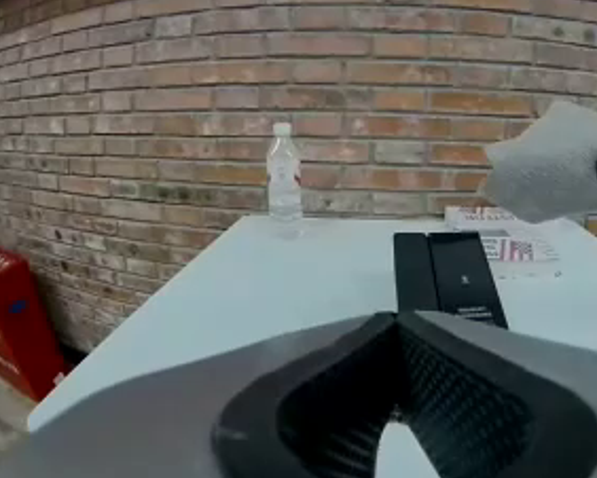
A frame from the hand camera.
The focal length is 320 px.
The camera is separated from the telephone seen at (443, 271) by 36 centimetres.
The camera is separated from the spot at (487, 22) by 48 centimetres.
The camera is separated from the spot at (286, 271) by 55 centimetres.
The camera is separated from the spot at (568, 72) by 47 centimetres.
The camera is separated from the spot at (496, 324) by 30 centimetres.
